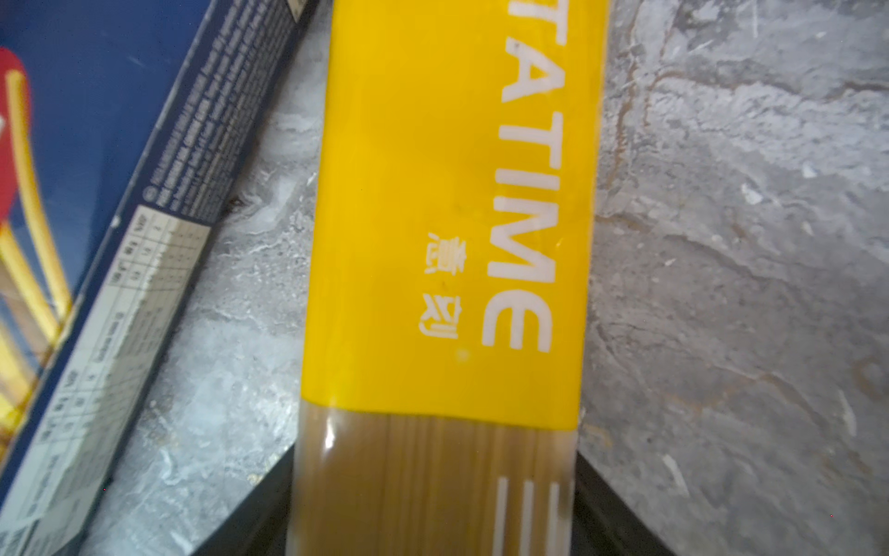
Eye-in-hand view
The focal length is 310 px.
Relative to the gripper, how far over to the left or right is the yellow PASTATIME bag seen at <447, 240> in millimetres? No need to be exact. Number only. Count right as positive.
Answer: 4
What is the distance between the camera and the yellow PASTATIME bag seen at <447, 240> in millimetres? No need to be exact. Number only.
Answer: 66
